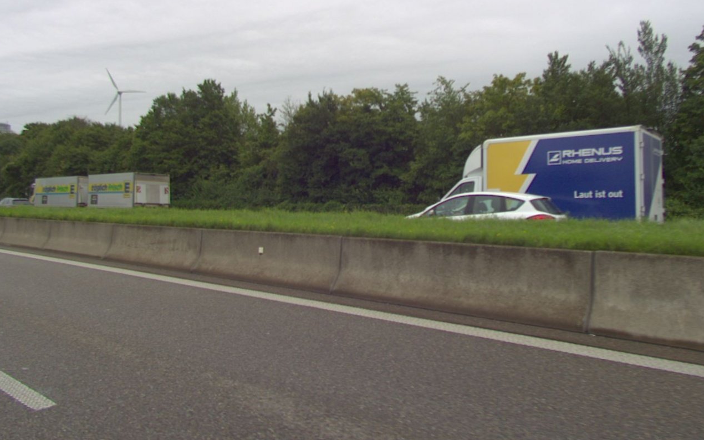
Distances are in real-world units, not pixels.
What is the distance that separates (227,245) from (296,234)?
1.62 meters

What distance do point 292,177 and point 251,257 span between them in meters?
42.5

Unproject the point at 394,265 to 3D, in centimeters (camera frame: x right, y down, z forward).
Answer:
(57, 59, 745)

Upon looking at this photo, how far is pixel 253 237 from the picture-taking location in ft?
30.9

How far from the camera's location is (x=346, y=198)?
4716 cm

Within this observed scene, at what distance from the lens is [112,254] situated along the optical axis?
1224 centimetres

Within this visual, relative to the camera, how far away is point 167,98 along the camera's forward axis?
71.6 m

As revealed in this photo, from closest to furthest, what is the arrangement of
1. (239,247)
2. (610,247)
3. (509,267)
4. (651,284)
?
(651,284)
(610,247)
(509,267)
(239,247)

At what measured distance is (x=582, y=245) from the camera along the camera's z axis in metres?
6.17

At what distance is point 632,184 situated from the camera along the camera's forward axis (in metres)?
13.3

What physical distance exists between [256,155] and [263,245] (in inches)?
2057

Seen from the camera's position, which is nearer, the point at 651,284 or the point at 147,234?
the point at 651,284

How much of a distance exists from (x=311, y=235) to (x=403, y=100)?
4132cm

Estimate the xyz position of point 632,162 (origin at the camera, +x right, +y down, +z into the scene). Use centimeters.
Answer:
(669, -136, 1332)

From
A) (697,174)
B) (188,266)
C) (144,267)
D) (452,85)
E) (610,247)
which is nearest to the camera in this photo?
(610,247)

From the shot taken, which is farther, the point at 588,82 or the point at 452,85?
the point at 452,85

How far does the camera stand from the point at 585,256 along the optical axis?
5950 mm

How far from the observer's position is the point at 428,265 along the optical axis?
715cm

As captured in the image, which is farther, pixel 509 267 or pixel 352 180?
pixel 352 180

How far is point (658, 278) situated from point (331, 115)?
4616 centimetres

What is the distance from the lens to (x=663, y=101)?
34.4 metres

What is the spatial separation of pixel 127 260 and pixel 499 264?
27.5ft

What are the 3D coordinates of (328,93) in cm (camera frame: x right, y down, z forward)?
(-221, -1162, 5170)
